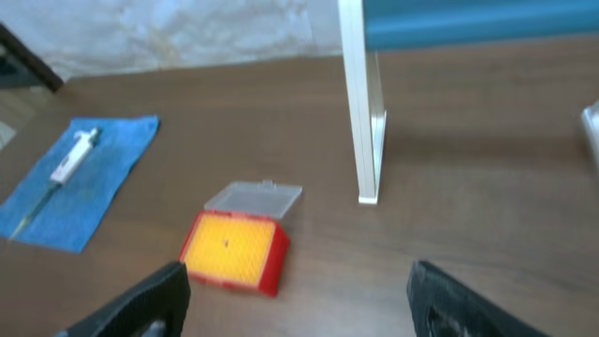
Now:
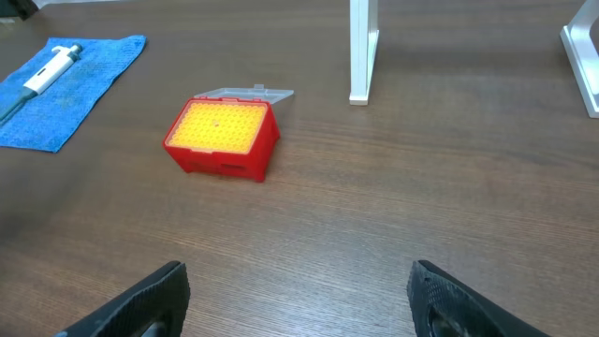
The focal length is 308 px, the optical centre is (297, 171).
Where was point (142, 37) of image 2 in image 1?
[155, 119]
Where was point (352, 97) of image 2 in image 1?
[361, 199]
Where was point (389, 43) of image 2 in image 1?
[396, 126]
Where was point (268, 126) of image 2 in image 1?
[276, 248]
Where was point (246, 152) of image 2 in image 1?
[256, 282]
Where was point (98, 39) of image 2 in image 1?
[116, 119]
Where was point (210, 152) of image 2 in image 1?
[220, 281]
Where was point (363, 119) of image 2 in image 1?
[373, 222]
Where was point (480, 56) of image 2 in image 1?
[493, 143]
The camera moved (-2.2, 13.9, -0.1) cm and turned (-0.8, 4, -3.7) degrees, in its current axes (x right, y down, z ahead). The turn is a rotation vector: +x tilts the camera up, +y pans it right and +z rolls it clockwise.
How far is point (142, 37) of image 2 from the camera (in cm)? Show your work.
Same point in image 1: (155, 119)
Lens distortion: small
Corrected for the turn = (155, 119) rotated by (0.8, -4, 3.7) degrees = (132, 103)
Shift in y = 103 - 37 = 66 px
Pixels from centre = 103 - 171 = -68 px
Depth = (focal length * move down - pixels from centre * move ahead) / shift = (308 * 13.9 - (-68) * (-0.1)) / 66 = (4281.2 - 6.8) / 66 = 4274.4 / 66 = 64.8 cm
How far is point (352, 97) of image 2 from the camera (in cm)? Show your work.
Same point in image 1: (361, 199)
Lens distortion: small
Corrected for the turn = (361, 199) rotated by (0.8, -4, 3.7) degrees = (337, 198)
Shift in y = 198 - 97 = 101 px
Pixels from centre = 198 - 171 = 27 px
Depth = (focal length * move down - pixels from centre * move ahead) / shift = (308 * 13.9 - 27 * (-0.1)) / 101 = (4281.2 - (-2.7)) / 101 = 4283.9 / 101 = 42.4 cm
